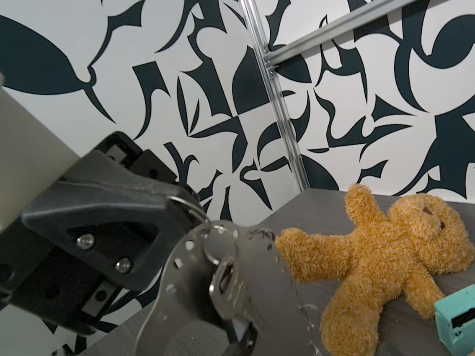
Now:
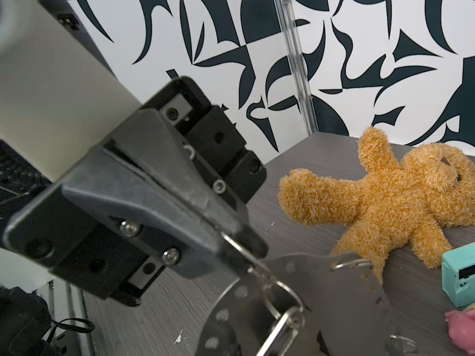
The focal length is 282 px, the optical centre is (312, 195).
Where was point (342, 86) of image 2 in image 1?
[329, 146]
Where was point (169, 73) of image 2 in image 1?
[166, 145]
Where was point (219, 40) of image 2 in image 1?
[213, 113]
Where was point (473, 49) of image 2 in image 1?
[442, 108]
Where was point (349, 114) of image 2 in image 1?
[337, 170]
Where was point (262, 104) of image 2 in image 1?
[254, 166]
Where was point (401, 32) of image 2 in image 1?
[377, 97]
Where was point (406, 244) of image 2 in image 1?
[400, 295]
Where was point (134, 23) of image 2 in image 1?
[135, 105]
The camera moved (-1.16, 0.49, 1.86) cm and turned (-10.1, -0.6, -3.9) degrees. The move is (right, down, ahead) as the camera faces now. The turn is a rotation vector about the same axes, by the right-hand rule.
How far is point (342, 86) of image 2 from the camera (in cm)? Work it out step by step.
Same point in image 1: (329, 146)
Lens distortion: small, but non-square pixels can throw off triangulation
Estimated depth: about 81.8 cm
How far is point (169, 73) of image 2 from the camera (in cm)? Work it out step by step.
Same point in image 1: (166, 145)
Lens distortion: small, but non-square pixels can throw off triangulation
Estimated depth: about 67.4 cm
